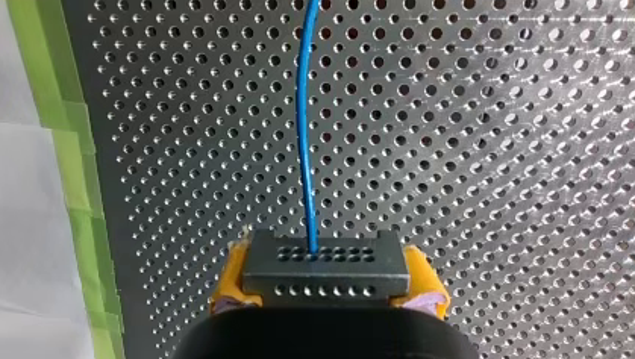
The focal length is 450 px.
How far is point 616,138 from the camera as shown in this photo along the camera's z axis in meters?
0.33

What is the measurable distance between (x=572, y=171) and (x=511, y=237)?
0.228ft

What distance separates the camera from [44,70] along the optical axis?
0.40 metres

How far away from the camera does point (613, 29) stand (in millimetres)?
307

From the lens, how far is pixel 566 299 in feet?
1.28

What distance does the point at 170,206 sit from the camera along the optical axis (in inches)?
16.89

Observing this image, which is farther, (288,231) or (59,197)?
(59,197)

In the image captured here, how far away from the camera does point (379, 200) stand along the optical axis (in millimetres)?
387

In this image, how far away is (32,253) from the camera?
49.5 cm

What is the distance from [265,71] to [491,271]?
0.26 m

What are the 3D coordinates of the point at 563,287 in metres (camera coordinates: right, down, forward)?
(0.209, 0.092, 0.387)

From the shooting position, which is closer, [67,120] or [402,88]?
[402,88]

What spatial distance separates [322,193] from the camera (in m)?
0.40

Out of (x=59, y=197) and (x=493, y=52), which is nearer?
(x=493, y=52)

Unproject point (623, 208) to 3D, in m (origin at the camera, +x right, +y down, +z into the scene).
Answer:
(0.237, 0.022, 0.352)

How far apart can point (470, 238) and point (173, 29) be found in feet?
0.97

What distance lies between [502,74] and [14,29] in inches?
15.56
